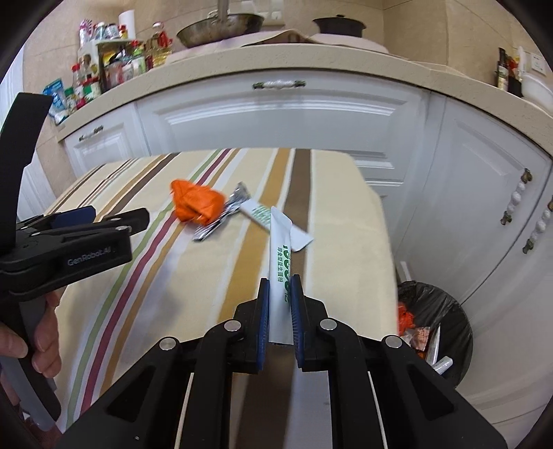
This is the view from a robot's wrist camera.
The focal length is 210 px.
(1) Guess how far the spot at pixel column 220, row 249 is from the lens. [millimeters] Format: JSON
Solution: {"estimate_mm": 199}
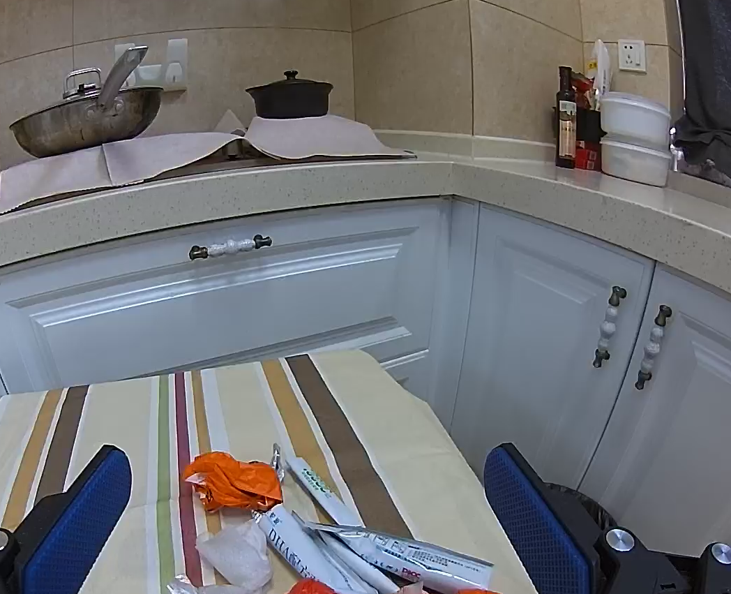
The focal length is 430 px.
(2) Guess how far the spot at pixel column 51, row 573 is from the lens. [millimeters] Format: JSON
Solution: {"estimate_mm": 54}
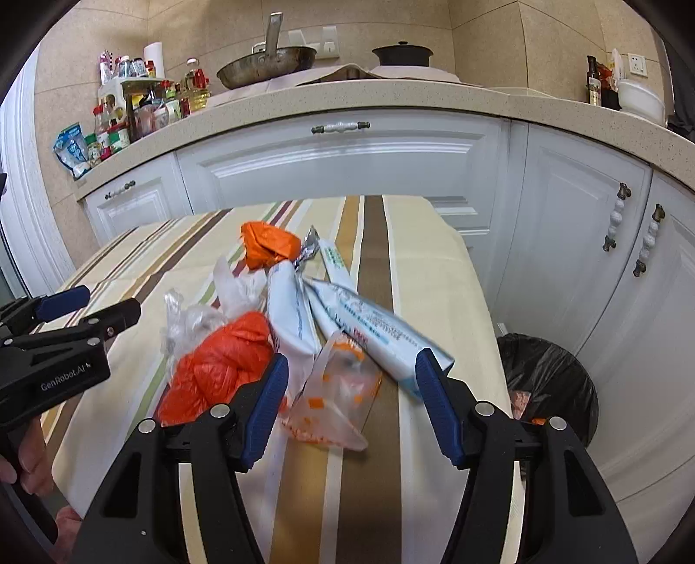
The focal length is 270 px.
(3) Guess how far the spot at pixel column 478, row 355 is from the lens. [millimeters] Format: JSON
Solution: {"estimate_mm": 162}
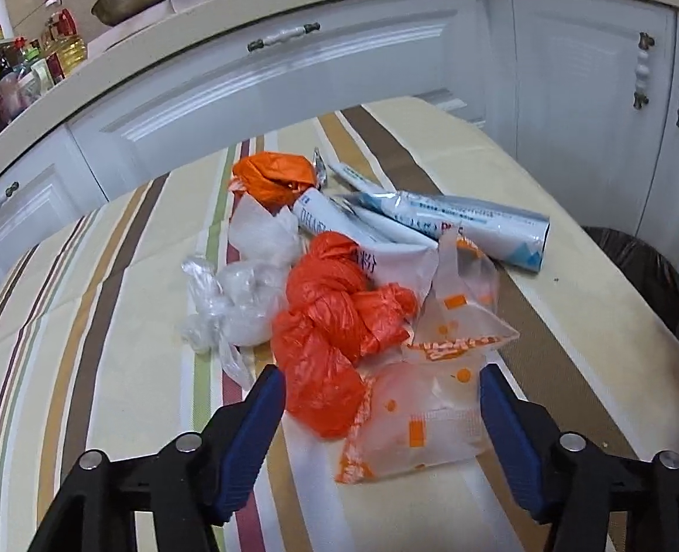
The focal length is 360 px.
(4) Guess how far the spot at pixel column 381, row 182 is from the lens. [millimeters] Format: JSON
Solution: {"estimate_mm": 286}
